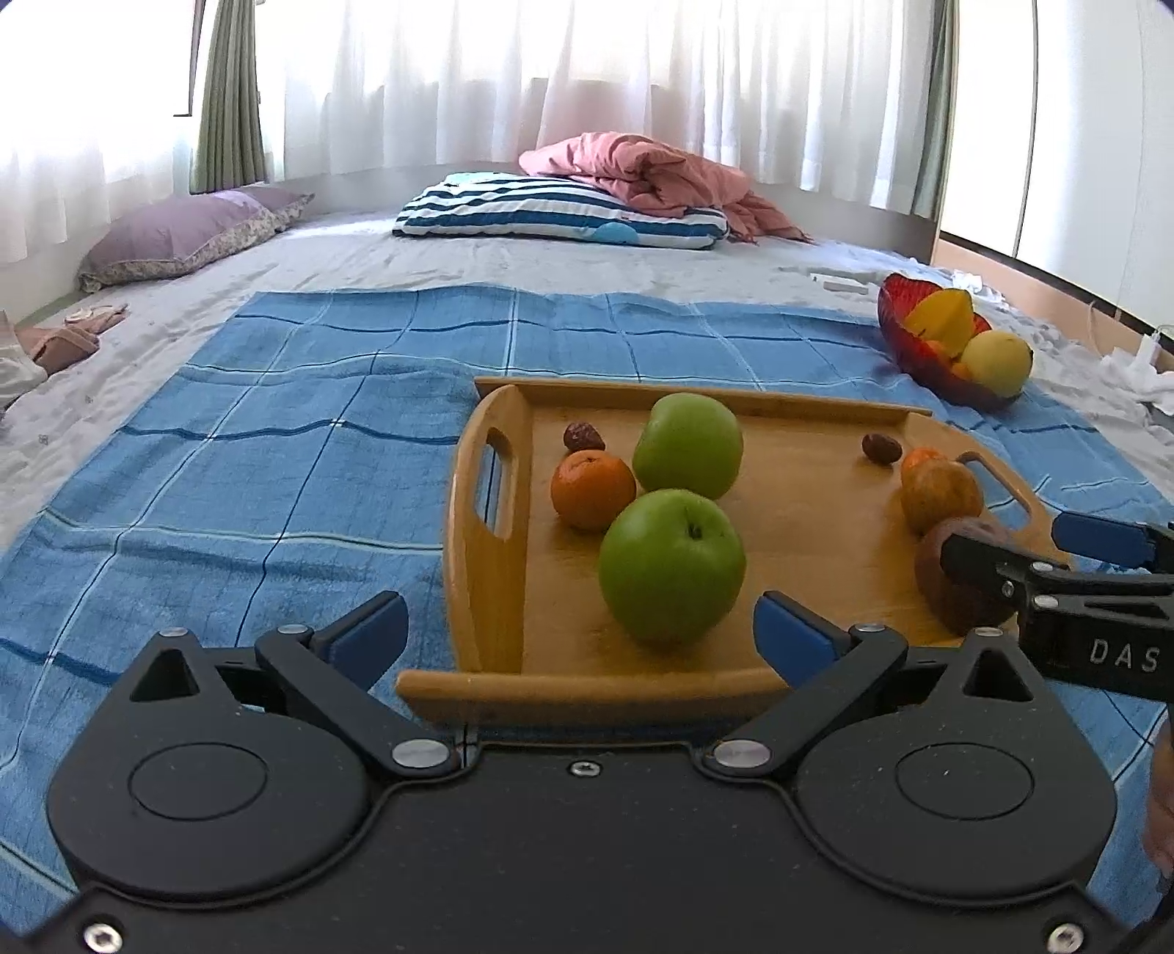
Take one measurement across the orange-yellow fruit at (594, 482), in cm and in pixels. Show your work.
Actual size ≈ 4.0 cm
Endpoints: (561, 519), (618, 457)
Size in pixels = √((618 − 561)² + (519 − 457)²) = 84 px
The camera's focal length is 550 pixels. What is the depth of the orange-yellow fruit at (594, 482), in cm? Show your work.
Distance from the camera = focal length × actual size ÷ size in pixels = 550 × 4.0 ÷ 84 = 26.2 cm
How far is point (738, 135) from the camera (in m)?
1.38
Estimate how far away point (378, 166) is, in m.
1.34
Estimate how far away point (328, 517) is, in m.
0.26
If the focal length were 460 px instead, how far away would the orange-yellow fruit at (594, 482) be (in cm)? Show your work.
Distance from the camera = focal length × actual size ÷ size in pixels = 460 × 4.0 ÷ 84 = 21.9 cm
